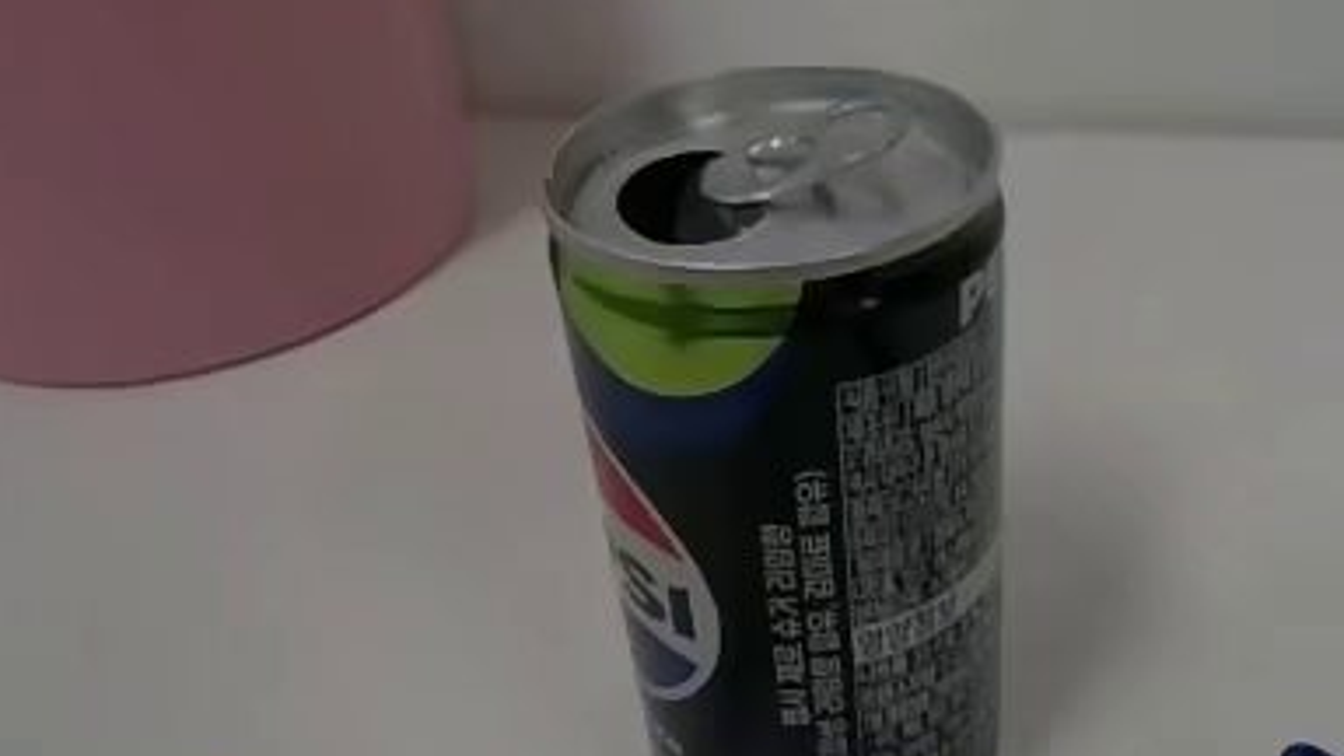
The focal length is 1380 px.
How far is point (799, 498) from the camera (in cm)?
15.1
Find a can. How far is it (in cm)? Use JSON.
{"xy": [789, 351], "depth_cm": 14.0}
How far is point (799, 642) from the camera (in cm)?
16.4
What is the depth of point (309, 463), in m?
0.291
